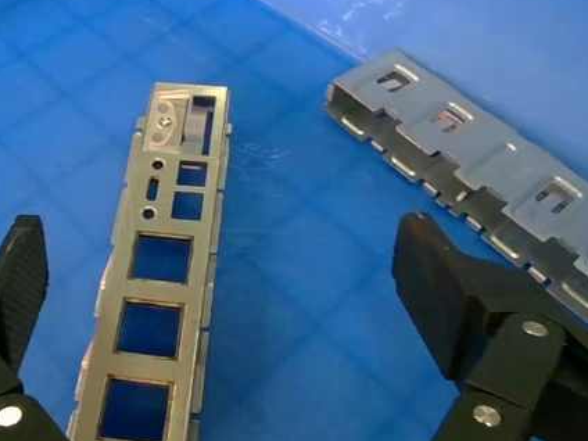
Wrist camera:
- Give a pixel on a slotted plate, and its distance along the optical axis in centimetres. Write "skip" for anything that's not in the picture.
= (498, 189), 20.3 cm
